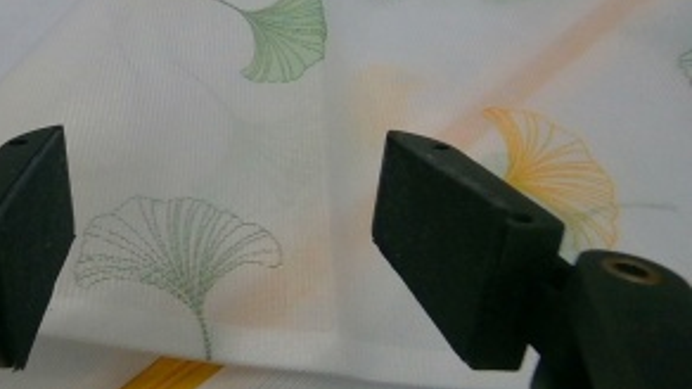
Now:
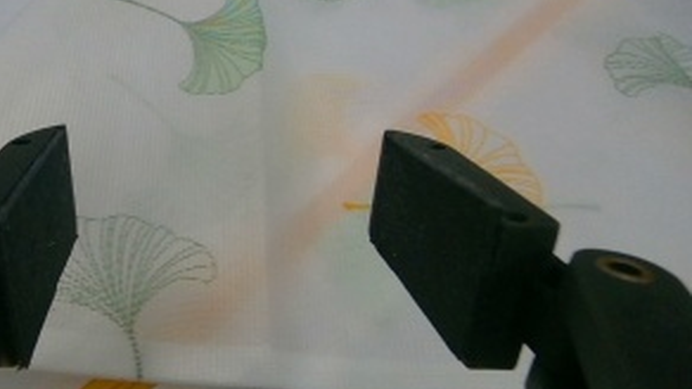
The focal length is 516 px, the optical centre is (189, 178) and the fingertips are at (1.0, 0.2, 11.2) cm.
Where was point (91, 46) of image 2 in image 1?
[151, 32]
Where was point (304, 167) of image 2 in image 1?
[367, 156]
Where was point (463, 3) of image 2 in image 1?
out of view
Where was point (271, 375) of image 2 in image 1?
[339, 362]
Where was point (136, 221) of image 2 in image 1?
[201, 204]
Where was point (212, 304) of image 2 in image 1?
[277, 289]
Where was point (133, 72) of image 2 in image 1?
[195, 59]
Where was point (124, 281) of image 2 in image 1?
[191, 262]
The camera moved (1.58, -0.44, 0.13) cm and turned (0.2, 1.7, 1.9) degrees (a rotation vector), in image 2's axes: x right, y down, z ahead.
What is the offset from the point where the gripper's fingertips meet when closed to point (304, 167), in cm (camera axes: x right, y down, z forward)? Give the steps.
Match in image 1: (367, 156)
Lens distortion: small
Corrected for the turn = (367, 156) rotated by (-0.2, -1.7, -1.9) degrees = (349, 152)
Shift in x = 349 - 304 = 45 px
Pixels from centre = 349 - 189 = 160 px
Depth = (focal length * move right - pixels from centre * move ahead) / shift = (516 * 1.58 - 160 * 0.13) / 45 = (815.28 - 20.8) / 45 = 794.48 / 45 = 17.7 cm
Right of the camera = (x - centre x) * depth / focal length = (304 - 189) * 17.7 / 516 = 3.9 cm
Down from the camera = (y - centre y) * depth / focal length = (167 - 178) * 17.7 / 516 = -0.4 cm
Offset = (right, down, depth) - fingertips = (3.9, -0.4, 17.7) - (1.0, 0.2, 11.2) = (2.9, -0.6, 6.5) cm
Between the fingers? no
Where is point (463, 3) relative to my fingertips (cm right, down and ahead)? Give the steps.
Match in image 1: out of view, so can't triangulate
Depth by eye: about 21.8 cm
Right of the camera: about 11.7 cm
Down from the camera: about -7.5 cm
Offset = (right, down, depth) - fingertips = (11.7, -7.5, 21.8) - (1.0, 0.2, 11.2) = (10.7, -7.7, 10.6) cm
Between the fingers? no
